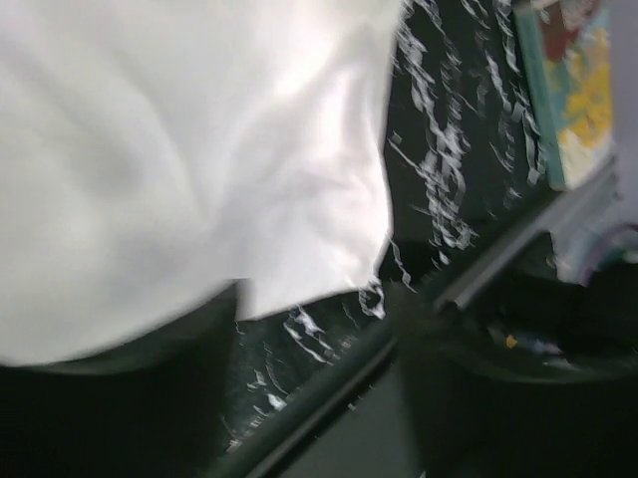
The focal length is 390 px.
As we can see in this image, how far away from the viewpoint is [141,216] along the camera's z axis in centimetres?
20.2

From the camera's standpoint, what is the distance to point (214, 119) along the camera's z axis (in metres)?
0.223

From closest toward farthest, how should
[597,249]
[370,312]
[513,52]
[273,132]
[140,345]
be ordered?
[140,345] → [273,132] → [370,312] → [513,52] → [597,249]

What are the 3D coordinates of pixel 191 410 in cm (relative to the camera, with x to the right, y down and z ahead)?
(-3.3, 4.3, 9.9)

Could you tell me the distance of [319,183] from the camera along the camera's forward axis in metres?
0.256

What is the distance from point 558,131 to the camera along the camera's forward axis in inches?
16.22

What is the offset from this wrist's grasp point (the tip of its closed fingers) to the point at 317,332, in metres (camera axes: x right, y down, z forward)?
(0.000, 0.044, 0.127)

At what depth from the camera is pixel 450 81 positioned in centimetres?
33.6

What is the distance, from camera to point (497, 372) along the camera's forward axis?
2.84 inches

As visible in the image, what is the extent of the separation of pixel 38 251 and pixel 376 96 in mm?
225

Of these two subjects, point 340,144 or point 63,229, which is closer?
point 63,229

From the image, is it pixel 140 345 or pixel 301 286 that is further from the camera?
pixel 301 286

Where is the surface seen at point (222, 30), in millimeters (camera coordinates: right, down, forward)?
(-56, -122, 221)

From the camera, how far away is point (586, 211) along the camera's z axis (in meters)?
0.506

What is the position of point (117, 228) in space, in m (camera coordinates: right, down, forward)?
(-0.103, -0.007, 0.196)

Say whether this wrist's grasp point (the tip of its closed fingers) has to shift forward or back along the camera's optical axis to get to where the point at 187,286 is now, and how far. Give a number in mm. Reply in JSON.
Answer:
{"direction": "forward", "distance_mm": 67}

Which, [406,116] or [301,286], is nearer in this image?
[301,286]

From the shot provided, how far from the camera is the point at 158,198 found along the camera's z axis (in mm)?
206

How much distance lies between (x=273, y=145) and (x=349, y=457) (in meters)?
0.242

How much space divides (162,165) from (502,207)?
331mm

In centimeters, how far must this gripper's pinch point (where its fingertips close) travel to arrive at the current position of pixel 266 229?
10.4

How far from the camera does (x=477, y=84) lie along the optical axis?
1.174ft

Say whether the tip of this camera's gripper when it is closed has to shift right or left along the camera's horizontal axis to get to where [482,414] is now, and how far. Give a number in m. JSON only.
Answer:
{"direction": "right", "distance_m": 0.030}

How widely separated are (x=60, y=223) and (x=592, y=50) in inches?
20.68

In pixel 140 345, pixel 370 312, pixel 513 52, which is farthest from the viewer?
pixel 513 52

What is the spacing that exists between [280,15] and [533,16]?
27.6 cm

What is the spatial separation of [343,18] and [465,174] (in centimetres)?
17.7
